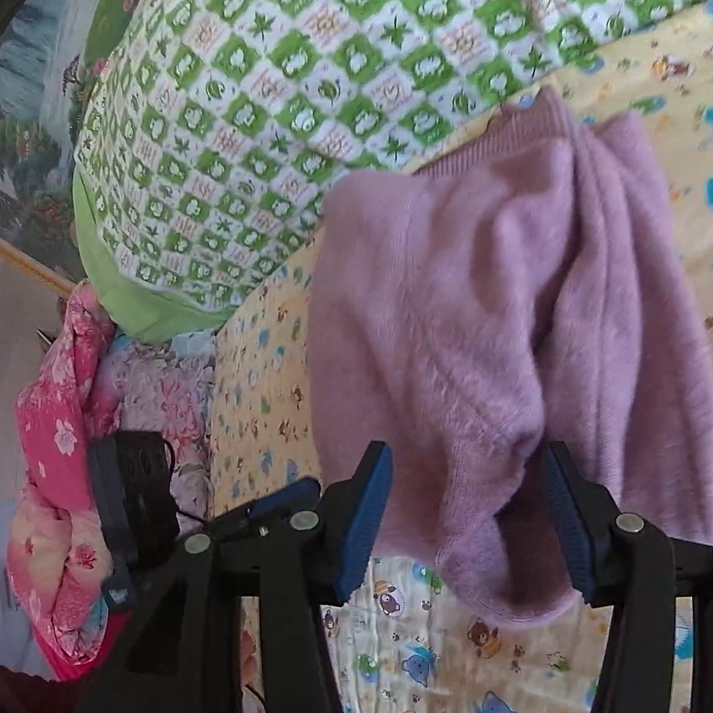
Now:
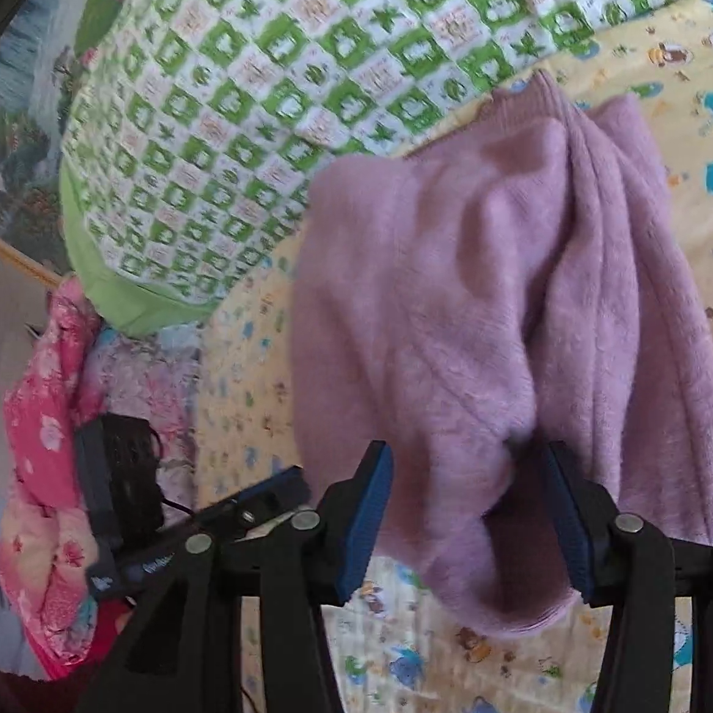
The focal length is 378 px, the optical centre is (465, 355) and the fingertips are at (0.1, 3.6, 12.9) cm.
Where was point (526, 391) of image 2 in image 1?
[536, 399]
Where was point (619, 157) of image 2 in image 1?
[622, 174]
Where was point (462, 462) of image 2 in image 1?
[476, 464]
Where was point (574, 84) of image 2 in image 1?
[579, 98]
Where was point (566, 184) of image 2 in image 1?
[572, 203]
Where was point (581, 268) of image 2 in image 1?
[586, 284]
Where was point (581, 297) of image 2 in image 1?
[586, 311]
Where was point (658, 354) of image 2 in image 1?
[659, 363]
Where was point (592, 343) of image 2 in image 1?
[596, 354]
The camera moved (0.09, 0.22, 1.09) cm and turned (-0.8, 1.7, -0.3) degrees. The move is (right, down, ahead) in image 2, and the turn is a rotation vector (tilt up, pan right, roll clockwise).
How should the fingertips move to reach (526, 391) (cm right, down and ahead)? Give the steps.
In image 1: (536, 399)
Lens distortion: small
Without the rotation = (536, 399) rotated by (0.8, -1.7, 0.3) degrees = (524, 394)
Shift in y = 394 - 391 = 3 px, too small to triangulate
Estimated depth ≈ 11.6 cm
Right of the camera = (x - centre x) × depth / focal length = (526 - 465) × 11.6 / 378 = 1.9 cm
Down from the camera = (y - centre y) × depth / focal length = (391 - 355) × 11.6 / 378 = 1.1 cm
Offset = (right, down, depth) - fingertips = (1.9, 1.1, 11.6) - (0.1, 3.6, 12.9) = (1.8, -2.5, -1.3) cm
Would closing now pinch that exact spot? no
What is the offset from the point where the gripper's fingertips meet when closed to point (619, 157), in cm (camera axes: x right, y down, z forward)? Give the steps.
In image 1: (622, 174)
Lens distortion: too large to triangulate
Estimated depth ≈ 14.1 cm
Right of the camera ≈ 6.9 cm
Down from the camera ≈ -8.8 cm
Offset = (right, down, depth) - fingertips = (6.9, -8.8, 14.1) - (0.1, 3.6, 12.9) = (6.8, -12.4, 1.2) cm
Would closing now pinch that exact spot? no
